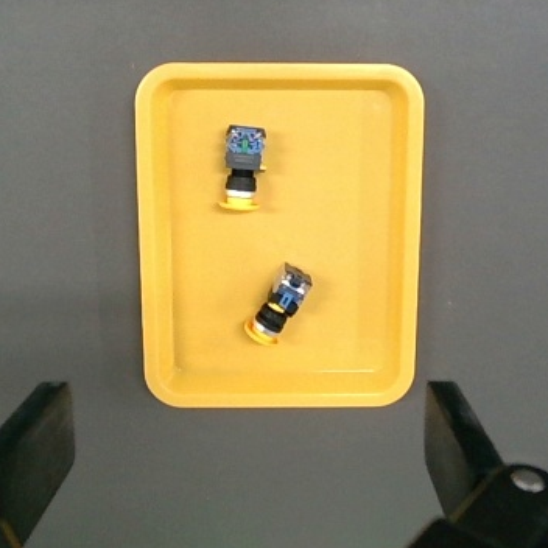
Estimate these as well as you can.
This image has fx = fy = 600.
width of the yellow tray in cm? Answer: 26.4
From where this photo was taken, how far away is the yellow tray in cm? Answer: 59.2
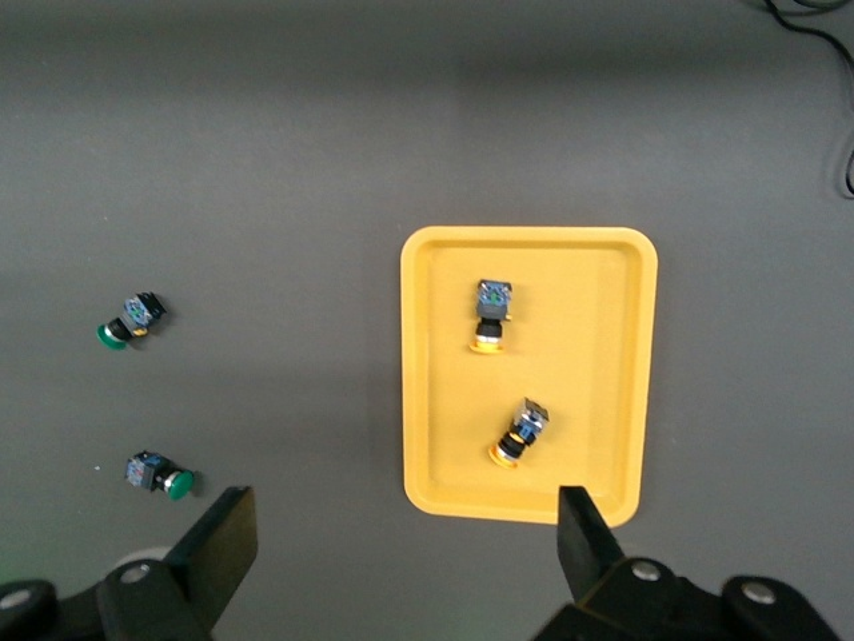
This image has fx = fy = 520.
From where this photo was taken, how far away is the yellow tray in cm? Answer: 56.9
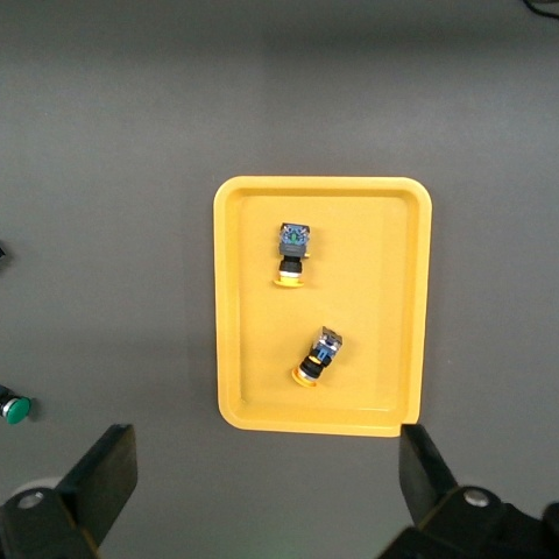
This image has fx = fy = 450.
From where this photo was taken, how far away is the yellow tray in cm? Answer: 58.9
